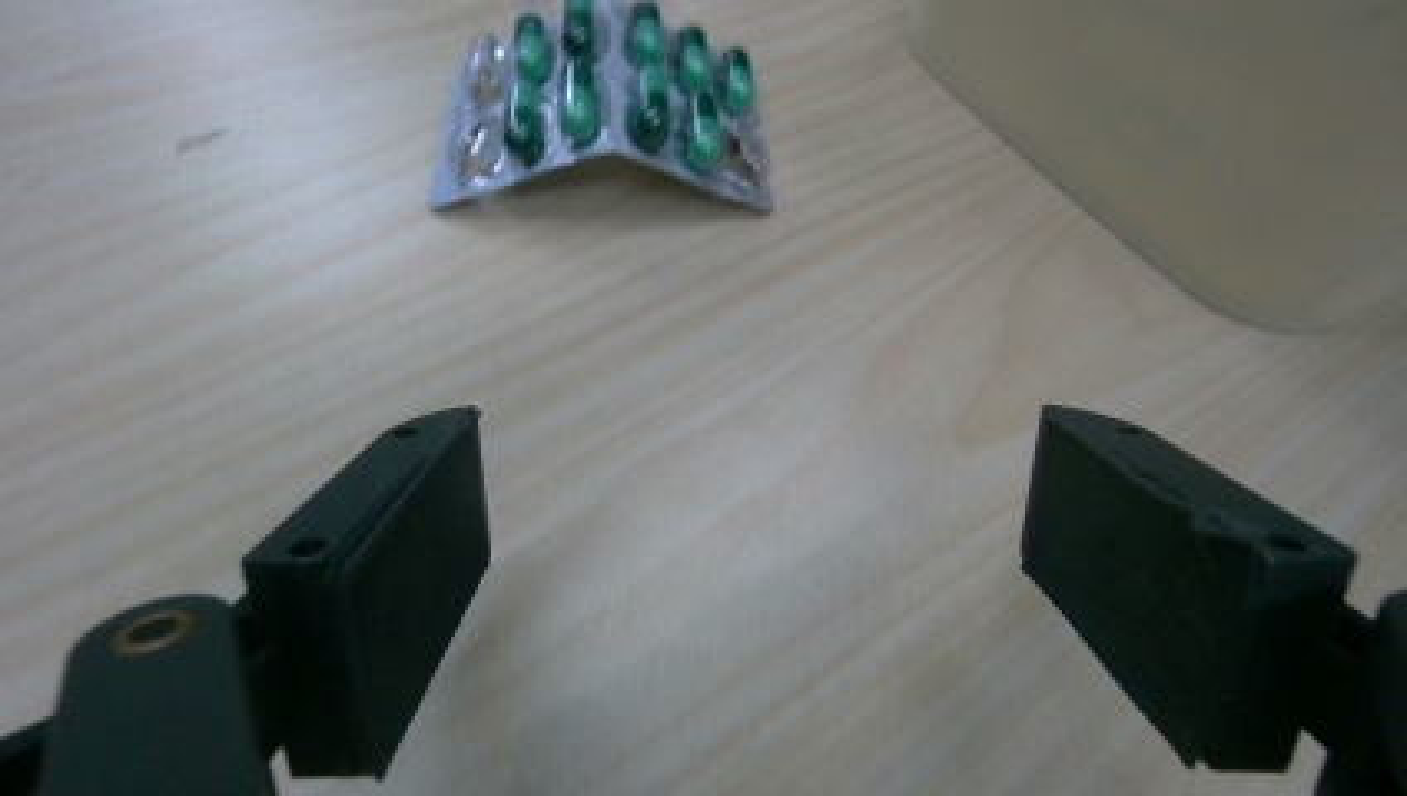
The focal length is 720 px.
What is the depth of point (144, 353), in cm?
13.2
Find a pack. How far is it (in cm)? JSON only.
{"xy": [602, 104], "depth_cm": 15.6}
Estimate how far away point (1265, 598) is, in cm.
6.1
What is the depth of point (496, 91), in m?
0.171
